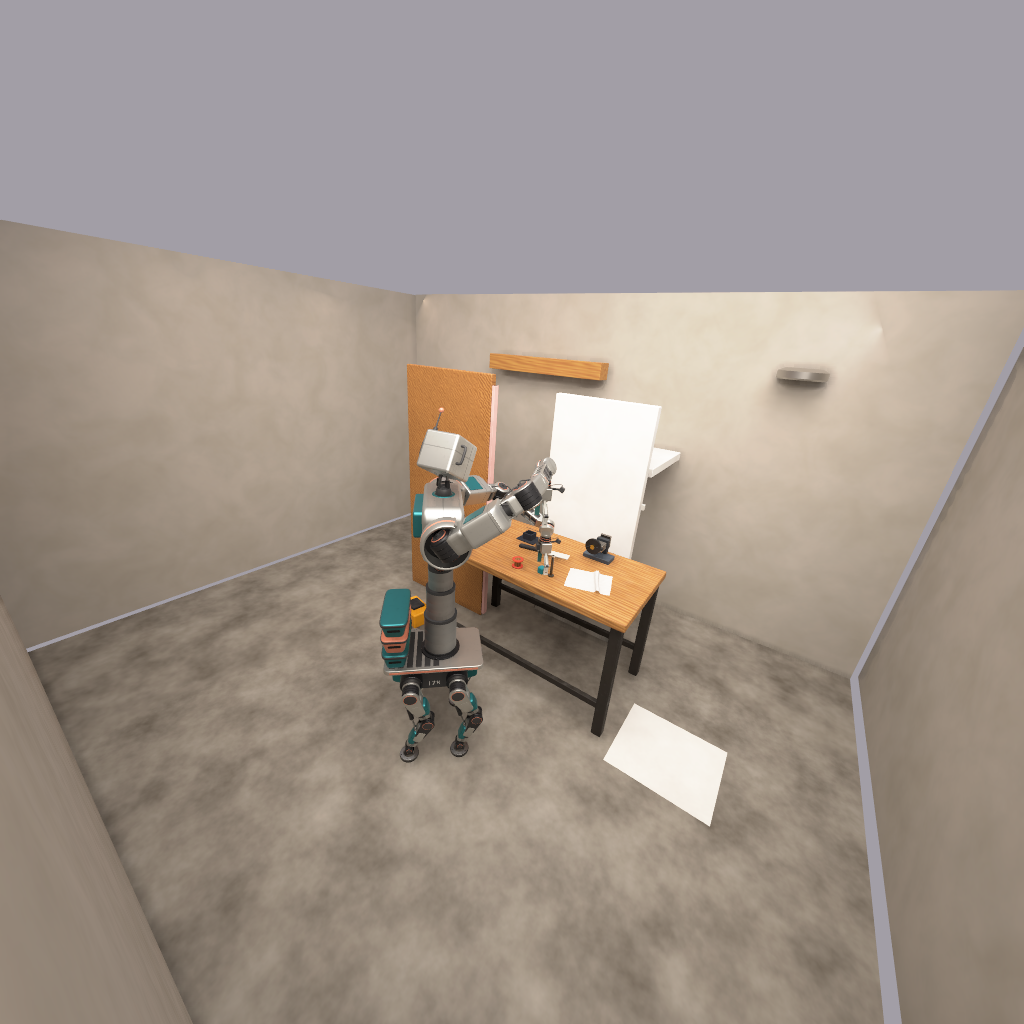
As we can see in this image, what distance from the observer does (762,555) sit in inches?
118.62

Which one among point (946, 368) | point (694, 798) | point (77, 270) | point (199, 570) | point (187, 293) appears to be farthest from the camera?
point (199, 570)

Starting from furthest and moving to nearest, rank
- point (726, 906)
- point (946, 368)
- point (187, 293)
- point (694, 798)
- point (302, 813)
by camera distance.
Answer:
1. point (187, 293)
2. point (946, 368)
3. point (694, 798)
4. point (302, 813)
5. point (726, 906)

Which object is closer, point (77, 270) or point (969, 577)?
point (969, 577)

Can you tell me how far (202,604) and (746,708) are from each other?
3975 millimetres

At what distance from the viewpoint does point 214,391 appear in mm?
3092

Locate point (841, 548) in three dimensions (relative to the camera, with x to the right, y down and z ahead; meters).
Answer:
(2.198, 0.244, 2.723)

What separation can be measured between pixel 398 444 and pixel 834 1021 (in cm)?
476.6

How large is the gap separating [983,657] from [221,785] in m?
3.319

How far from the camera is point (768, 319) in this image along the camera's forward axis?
261.9 cm

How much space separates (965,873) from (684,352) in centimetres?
284.4

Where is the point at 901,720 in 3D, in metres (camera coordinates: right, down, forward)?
(1.983, 1.062, 2.078)

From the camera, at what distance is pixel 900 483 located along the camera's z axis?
2465 mm

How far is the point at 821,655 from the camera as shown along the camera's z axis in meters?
2.966

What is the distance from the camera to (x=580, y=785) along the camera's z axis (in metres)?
2.058

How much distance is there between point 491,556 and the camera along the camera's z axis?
254.9 centimetres

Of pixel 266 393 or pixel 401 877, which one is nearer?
pixel 401 877

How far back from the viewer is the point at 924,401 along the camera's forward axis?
2313 millimetres

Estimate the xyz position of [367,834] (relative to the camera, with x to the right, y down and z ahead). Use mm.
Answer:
(-634, 1415, 1791)

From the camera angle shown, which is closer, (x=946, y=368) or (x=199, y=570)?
(x=946, y=368)

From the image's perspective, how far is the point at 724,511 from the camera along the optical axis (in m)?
3.083

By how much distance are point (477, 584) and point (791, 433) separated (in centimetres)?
244.0

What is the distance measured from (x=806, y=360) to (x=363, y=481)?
3.970 meters
